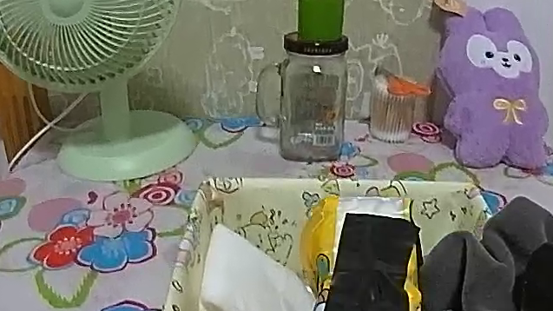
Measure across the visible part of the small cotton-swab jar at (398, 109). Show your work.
True size: about 6.9 cm
Endpoints: (370, 104), (422, 114)
Apparent size = sqrt((422 - 370)^2 + (114 - 104)^2) = 53 px
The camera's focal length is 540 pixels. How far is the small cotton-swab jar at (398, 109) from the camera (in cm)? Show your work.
Distance from the camera = focal length * true size / apparent size = 540 * 6.9 / 53 = 70.3 cm
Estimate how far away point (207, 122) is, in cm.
69.6
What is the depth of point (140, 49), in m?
0.471
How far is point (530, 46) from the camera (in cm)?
66.6
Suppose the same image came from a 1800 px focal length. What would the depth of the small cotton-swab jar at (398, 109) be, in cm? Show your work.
Distance from the camera = focal length * true size / apparent size = 1800 * 6.9 / 53 = 234.3 cm
